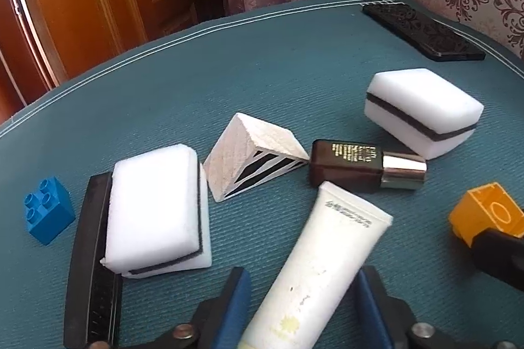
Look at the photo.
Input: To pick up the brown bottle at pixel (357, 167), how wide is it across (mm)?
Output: 24
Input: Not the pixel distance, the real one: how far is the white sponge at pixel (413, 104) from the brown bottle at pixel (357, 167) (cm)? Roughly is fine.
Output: 4
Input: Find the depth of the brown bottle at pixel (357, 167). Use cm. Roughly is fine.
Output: 14
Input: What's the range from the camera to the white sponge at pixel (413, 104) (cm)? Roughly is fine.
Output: 13
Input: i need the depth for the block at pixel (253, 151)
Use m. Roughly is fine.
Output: 0.14
